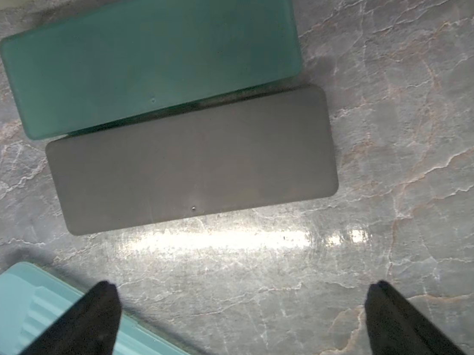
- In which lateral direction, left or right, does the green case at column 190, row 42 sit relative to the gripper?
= left
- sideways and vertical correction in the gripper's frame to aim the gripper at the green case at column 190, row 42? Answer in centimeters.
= left 3.0; up 5.8
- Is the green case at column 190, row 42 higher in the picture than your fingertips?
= yes
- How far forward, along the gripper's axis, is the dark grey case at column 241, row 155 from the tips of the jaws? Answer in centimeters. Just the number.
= 9.6
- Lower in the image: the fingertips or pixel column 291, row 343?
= pixel column 291, row 343
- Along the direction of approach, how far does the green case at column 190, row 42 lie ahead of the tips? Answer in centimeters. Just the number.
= 11.8
